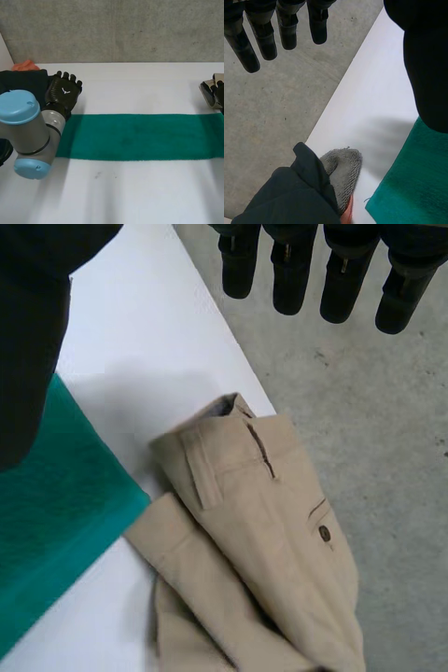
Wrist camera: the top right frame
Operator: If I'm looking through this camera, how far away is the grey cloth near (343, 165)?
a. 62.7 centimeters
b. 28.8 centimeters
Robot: b. 28.8 centimeters
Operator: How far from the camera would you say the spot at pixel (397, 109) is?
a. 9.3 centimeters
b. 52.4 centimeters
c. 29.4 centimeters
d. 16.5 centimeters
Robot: c. 29.4 centimeters
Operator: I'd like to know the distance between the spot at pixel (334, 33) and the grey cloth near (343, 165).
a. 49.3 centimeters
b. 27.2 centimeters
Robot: a. 49.3 centimeters
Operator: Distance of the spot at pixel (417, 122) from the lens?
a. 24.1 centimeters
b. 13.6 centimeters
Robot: a. 24.1 centimeters
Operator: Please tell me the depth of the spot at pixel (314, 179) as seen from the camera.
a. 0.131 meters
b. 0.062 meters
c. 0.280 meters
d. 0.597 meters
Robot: c. 0.280 meters
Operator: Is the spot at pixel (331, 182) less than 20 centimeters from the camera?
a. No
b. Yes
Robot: a. No
